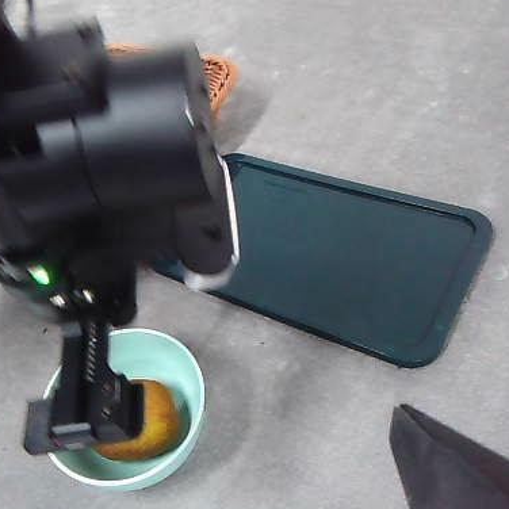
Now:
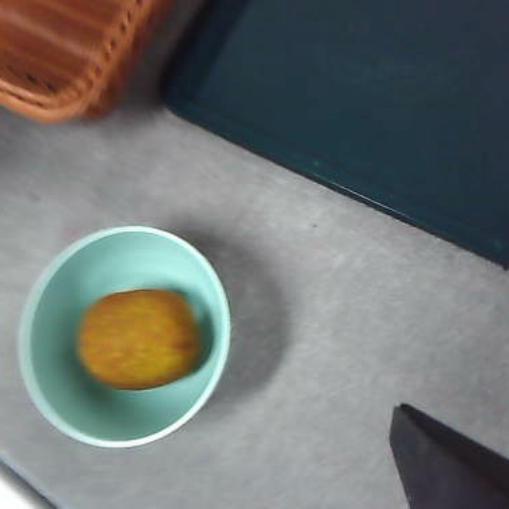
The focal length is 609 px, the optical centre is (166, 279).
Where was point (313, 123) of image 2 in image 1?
[258, 277]
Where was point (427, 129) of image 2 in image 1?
[335, 280]
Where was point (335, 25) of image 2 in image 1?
[269, 220]
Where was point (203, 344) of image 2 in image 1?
[182, 427]
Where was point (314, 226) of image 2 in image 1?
[262, 343]
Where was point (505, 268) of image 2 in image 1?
[399, 367]
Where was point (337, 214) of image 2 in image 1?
[279, 335]
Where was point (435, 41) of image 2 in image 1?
[335, 229]
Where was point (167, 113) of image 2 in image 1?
[152, 272]
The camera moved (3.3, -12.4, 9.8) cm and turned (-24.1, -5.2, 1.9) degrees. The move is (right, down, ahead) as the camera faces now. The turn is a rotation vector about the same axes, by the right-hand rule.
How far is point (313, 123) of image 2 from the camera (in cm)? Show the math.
In image 1: (258, 277)
Lens distortion: small
With the camera's turn undone = (258, 277) rotated by (24.1, 5.2, -1.9) degrees = (324, -3)
Parallax in y = -3 - 123 = -126 px
Pixels from centre = -3 - 279 = -282 px
Depth = (focal length · move down - pixels from centre · move ahead) / parallax = (609 · (-12.4) - (-282) · 9.8) / (-126) = (-7551.6 - (-2763.6)) / (-126) = -4788 / (-126) = 38.0 cm
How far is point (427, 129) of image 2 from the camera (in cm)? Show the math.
In image 1: (335, 280)
Lens distortion: small
With the camera's turn undone = (335, 280) rotated by (24.1, 5.2, -1.9) degrees = (412, -5)
Parallax in y = -5 - 129 = -134 px
Pixels from centre = -5 - 279 = -284 px
Depth = (focal length · move down - pixels from centre · move ahead) / parallax = (609 · (-12.4) - (-284) · 9.8) / (-134) = (-7551.6 - (-2783.2)) / (-134) = -4768.4 / (-134) = 35.6 cm
